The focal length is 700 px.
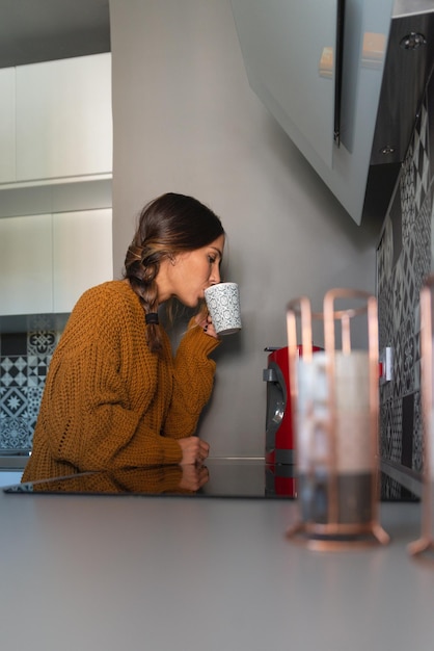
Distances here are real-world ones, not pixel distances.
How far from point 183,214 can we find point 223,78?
18.1 inches

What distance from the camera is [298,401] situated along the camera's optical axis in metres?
0.25

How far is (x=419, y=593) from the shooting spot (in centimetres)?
38

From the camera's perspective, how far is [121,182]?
1824mm

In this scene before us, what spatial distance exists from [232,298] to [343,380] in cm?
121

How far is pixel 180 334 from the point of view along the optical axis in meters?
1.78

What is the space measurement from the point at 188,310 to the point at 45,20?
1.36 m

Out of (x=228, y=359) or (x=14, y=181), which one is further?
(x=14, y=181)

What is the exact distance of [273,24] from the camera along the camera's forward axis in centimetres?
94

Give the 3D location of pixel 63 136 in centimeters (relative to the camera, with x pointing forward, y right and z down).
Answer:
(238, -52, -64)

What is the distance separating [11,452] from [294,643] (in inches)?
108

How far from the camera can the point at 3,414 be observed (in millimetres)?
3068

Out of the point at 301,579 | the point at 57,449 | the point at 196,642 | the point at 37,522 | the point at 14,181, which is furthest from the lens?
the point at 14,181

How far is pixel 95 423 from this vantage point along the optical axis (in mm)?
1276

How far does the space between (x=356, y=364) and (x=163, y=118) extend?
1.66 m

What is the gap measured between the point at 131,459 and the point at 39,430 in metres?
0.24

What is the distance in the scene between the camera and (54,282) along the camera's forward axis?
2.64 metres

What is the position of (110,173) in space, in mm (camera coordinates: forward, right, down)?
(2305, -350, -500)

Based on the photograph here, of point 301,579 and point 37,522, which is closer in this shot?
point 301,579

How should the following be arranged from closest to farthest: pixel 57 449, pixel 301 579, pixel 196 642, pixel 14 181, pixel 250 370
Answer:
pixel 196 642
pixel 301 579
pixel 57 449
pixel 250 370
pixel 14 181

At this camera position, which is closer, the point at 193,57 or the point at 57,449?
the point at 57,449

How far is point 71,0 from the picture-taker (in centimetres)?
237

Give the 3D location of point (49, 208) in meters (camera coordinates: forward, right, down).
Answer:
(2.64, -0.63, -0.44)
